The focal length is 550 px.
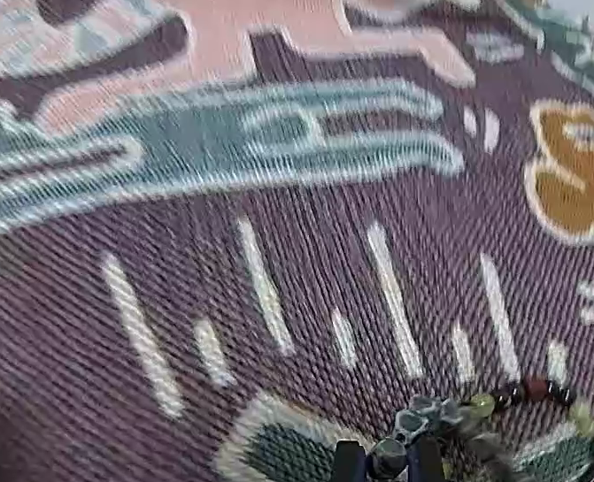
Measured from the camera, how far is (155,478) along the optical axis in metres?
0.13

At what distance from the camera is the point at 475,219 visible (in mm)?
220

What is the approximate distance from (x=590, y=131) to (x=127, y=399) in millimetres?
291

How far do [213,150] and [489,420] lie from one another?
0.475ft

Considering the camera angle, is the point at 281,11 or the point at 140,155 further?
the point at 281,11

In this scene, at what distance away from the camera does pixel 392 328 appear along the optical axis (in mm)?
178

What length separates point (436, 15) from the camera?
1.084 ft

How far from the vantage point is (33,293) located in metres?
0.16

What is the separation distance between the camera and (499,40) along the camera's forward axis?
1.092 ft

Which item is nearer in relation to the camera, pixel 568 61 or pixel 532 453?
pixel 532 453

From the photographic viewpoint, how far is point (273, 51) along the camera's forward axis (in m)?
0.27

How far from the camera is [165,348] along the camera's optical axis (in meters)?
0.16

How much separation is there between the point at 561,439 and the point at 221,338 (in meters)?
0.12

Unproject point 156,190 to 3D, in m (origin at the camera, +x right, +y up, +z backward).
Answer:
(-0.052, 0.019, -0.198)

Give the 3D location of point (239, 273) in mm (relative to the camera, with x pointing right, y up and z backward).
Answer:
(-19, -11, -181)

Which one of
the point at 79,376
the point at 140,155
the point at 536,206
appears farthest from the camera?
the point at 536,206

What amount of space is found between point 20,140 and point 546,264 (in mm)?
226

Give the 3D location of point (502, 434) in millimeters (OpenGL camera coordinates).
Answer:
(66, -62, -159)

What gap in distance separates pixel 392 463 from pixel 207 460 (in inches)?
2.01

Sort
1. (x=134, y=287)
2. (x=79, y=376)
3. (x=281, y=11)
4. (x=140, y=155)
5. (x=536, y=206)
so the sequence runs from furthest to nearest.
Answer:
(x=281, y=11) → (x=536, y=206) → (x=140, y=155) → (x=134, y=287) → (x=79, y=376)

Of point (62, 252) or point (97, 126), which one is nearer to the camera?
point (62, 252)

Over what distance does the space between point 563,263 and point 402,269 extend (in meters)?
0.08

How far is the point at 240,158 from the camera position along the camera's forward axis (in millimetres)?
215
